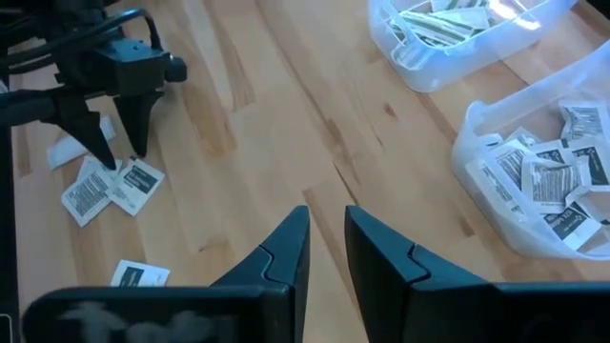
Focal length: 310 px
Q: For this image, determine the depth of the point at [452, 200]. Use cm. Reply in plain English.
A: Looking through the camera, the point at [452, 200] is about 30.4 centimeters away.
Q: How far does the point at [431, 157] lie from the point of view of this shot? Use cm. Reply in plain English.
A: The point at [431, 157] is at a depth of 32.3 centimeters.
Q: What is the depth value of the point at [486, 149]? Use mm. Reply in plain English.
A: Looking through the camera, the point at [486, 149] is about 241 millimeters away.
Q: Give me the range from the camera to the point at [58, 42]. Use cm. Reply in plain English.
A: From where the picture was taken, the point at [58, 42] is about 26.8 centimeters away.
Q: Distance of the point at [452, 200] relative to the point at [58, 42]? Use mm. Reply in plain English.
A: Straight-line distance, the point at [58, 42] to the point at [452, 200]: 388 millimeters.
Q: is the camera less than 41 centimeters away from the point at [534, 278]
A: Yes.
